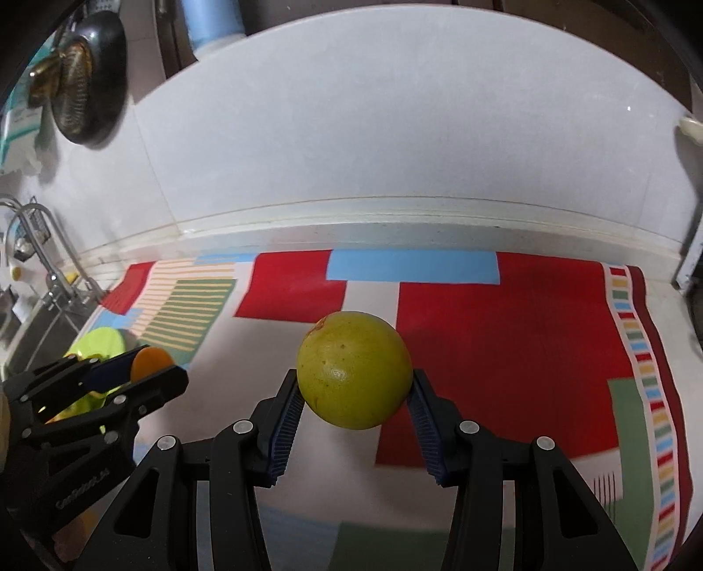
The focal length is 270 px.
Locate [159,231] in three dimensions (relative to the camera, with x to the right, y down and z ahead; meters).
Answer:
(-0.294, -0.107, 0.319)

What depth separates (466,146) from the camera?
7.47 inches

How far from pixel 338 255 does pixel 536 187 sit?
0.21 metres

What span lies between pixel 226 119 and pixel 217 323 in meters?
0.20

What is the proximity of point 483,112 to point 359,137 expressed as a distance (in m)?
0.11

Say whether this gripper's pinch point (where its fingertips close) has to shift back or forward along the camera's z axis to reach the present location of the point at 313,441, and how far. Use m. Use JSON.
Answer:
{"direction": "forward", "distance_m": 0.023}

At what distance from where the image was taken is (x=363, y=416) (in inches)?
3.50

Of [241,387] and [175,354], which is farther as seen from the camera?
[175,354]

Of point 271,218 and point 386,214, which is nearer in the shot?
point 386,214

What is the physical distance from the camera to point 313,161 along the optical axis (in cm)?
22.8

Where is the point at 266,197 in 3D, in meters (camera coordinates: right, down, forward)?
(-0.094, -0.112, 0.263)

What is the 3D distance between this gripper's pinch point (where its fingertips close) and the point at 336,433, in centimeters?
5.4

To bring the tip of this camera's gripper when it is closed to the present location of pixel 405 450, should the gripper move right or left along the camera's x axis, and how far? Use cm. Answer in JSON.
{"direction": "right", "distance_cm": 2.8}

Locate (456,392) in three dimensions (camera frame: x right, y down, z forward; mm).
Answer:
(66, 58, 160)

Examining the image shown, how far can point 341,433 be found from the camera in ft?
0.51

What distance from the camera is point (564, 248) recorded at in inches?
8.23

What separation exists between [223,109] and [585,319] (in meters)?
0.39

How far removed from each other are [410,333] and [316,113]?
20.2cm

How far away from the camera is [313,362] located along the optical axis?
94 millimetres

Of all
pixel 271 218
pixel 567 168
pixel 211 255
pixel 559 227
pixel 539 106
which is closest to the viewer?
pixel 539 106

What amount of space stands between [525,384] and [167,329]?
334 millimetres

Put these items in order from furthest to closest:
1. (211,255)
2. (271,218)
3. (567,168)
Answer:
(211,255)
(271,218)
(567,168)

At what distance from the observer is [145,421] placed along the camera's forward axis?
164 mm

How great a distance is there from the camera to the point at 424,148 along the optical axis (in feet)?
0.66

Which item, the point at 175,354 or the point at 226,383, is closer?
the point at 226,383

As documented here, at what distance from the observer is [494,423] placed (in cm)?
14.0

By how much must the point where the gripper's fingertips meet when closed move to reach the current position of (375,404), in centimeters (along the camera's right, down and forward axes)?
(0.6, -0.2, -4.2)
